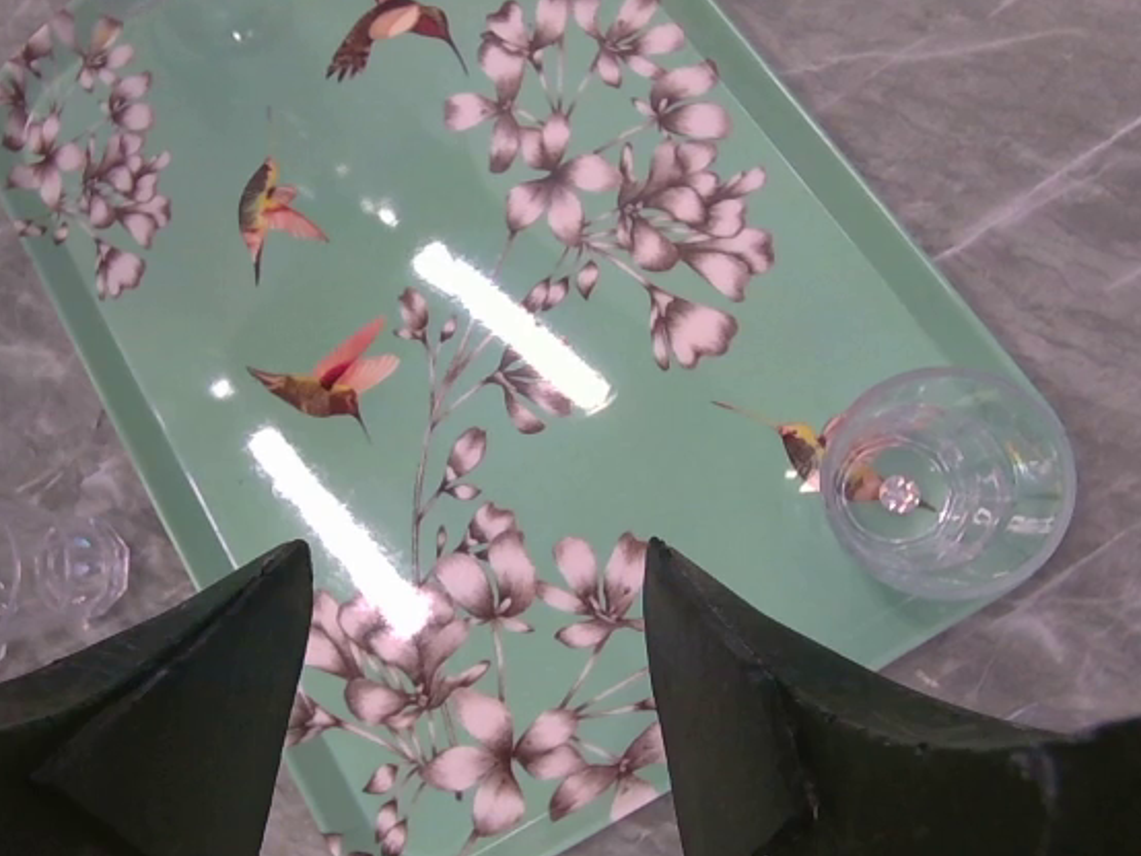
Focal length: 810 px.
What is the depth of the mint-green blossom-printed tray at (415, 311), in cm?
33.4
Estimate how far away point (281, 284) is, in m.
0.36
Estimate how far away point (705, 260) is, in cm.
31.3
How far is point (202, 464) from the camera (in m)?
0.37
